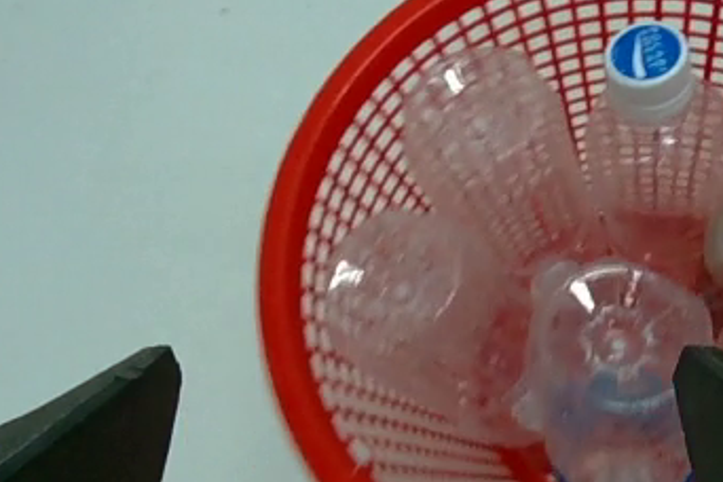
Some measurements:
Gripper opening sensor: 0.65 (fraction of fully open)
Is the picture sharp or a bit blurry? A bit blurry
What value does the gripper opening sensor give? 0.65 of fully open
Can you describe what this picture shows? A red mesh basket holding several clear plastic bottles sits on a pale surface, with dark gripper fingers at the edges of the view.
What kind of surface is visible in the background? It is a plain, pale surface.
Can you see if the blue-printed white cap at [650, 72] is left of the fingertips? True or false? False
